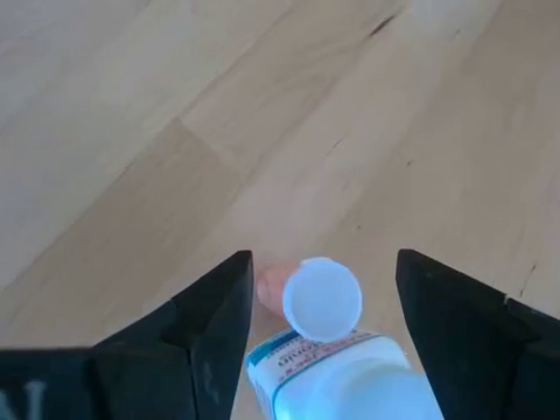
Which is closer: pixel (428, 134), pixel (82, 341)?
A: pixel (82, 341)
B: pixel (428, 134)
Answer:
A
What's the range from the camera to pixel (167, 237)?
A: 49.5 cm
B: 17.1 cm
C: 29.1 cm
Answer:
B
Can you tell how far pixel (321, 32) is from the camera?
A: 20.7 cm
B: 80.7 cm
C: 40.8 cm
Answer:
A
Which of these two is further from the camera: pixel (333, 148), pixel (168, 238)?
A: pixel (168, 238)
B: pixel (333, 148)
Answer:
B
Depth reading at pixel (214, 107)?
A: 11.1 cm
B: 6.6 cm
C: 30.9 cm
D: 18.5 cm
Answer:
D
In the actual world, pixel (428, 134) is how far from pixel (321, 32)?
A: 36.0 cm
B: 17.4 cm
C: 8.4 cm
D: 74.4 cm
Answer:
C
